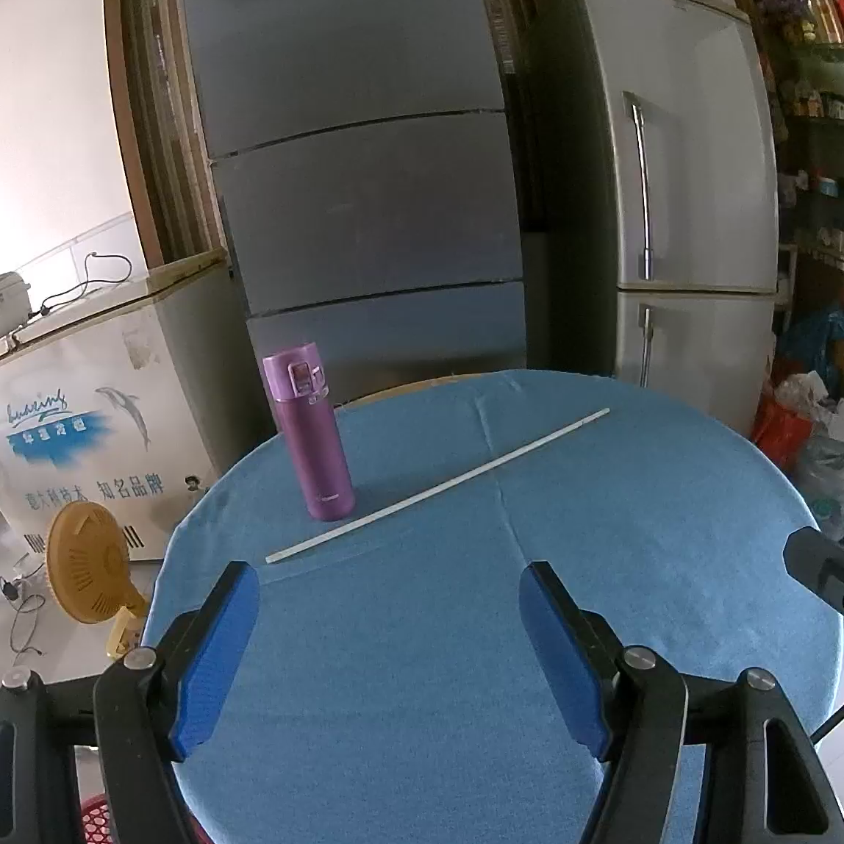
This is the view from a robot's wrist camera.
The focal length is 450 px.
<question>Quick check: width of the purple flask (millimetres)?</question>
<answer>60 millimetres</answer>
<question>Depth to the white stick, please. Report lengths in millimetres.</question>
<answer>523 millimetres</answer>
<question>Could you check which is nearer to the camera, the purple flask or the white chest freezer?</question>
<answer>The purple flask</answer>
